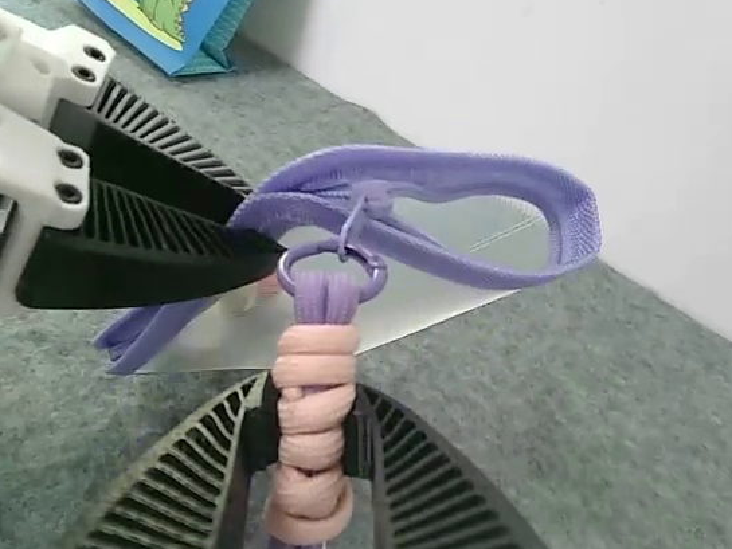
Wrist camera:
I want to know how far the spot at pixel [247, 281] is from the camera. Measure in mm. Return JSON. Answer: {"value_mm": 160}
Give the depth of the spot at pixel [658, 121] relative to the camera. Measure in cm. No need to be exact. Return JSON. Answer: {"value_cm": 46}
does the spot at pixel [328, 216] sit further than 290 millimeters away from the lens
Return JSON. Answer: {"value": false}
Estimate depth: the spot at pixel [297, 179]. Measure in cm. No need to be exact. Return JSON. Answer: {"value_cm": 15}
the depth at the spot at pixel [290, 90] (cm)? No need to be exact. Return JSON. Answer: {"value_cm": 60}
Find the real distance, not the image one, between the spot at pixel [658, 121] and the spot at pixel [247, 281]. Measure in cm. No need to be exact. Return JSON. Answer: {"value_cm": 41}
